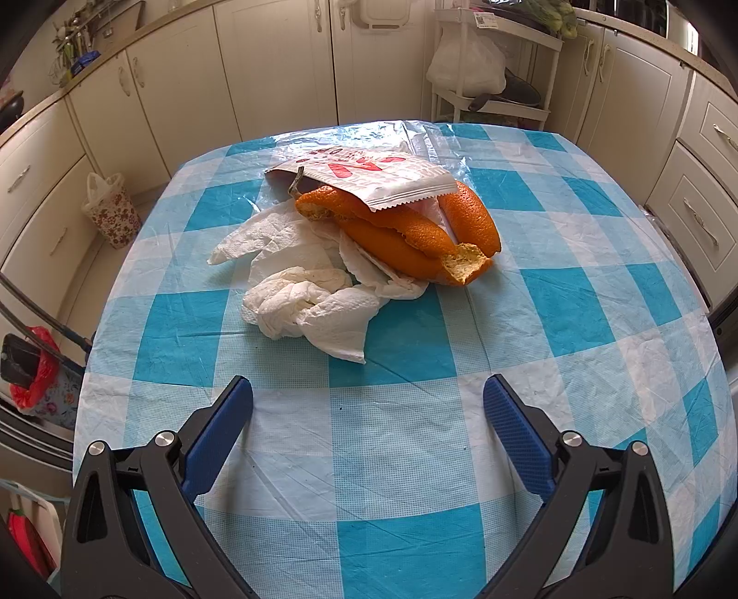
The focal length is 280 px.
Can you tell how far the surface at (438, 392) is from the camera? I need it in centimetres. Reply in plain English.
It's 11.3 centimetres away.

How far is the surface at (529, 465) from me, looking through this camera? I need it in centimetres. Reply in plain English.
It's 6.6 centimetres away.

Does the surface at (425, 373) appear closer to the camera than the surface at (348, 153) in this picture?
yes

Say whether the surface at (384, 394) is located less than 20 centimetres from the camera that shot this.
yes

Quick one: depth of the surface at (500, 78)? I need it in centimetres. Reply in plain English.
54.1 centimetres from the camera.

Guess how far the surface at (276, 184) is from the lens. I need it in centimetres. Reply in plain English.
Looks like 20.2 centimetres.

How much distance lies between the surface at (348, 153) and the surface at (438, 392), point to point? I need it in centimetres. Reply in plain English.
16.8 centimetres or so.

